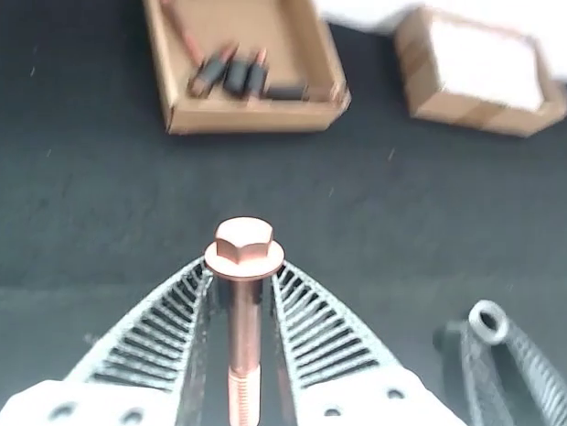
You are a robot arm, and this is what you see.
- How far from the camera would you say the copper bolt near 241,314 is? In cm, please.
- Around 12.3cm.
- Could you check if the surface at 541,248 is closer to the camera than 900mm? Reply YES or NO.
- YES.
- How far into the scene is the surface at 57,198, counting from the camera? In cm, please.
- Around 27.8cm.
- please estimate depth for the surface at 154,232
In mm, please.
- Around 297mm.
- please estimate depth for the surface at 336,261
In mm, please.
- Around 352mm.
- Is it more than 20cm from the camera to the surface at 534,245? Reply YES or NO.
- YES.
